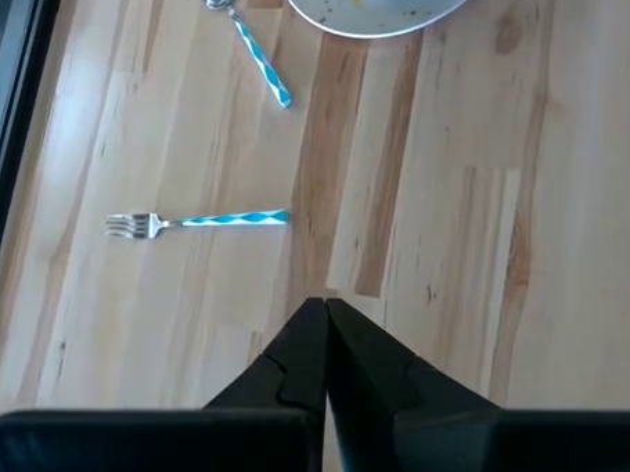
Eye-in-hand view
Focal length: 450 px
pixel (594, 323) depth estimate	32 cm
pixel (439, 234) depth from viewpoint	36 cm
nearest to cam (pixel (547, 162)|pixel (103, 212))	pixel (547, 162)
pixel (511, 92) camera distance	36 cm
